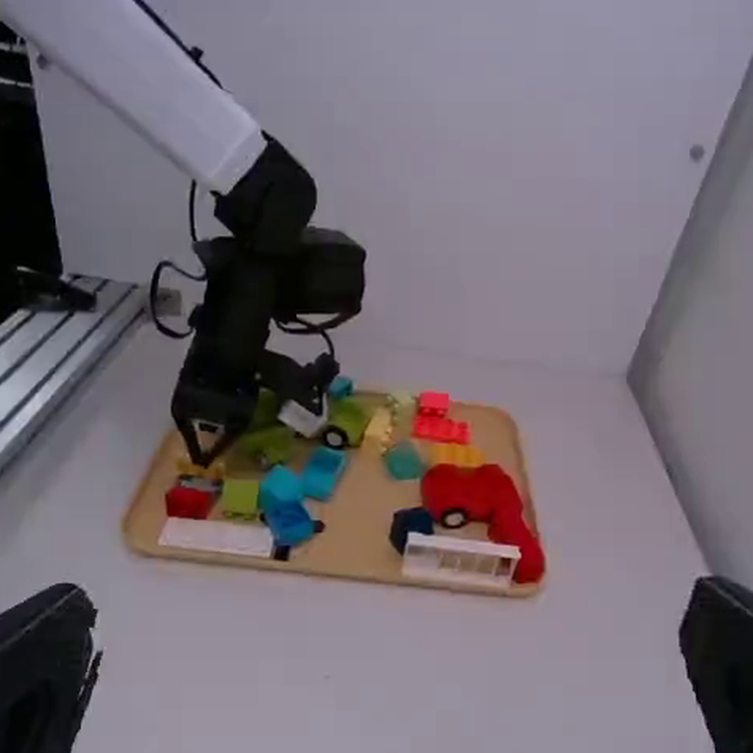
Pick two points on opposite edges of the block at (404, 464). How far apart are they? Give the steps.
Real size ≈ 4.0 cm
Opposite edges: (393, 447), (414, 479)
Apparent size = √((414 - 393)² + (479 - 447)²) = 38 px
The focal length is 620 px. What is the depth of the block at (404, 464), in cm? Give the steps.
Depth = focal length · real size / apparent size = 620 · 4.0 / 38 = 65.3 cm
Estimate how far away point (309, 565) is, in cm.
53.5
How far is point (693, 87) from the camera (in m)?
0.663
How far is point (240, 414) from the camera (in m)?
0.514
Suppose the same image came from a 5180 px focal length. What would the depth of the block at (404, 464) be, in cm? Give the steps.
Depth = focal length · real size / apparent size = 5180 · 4.0 / 38 = 545.3 cm
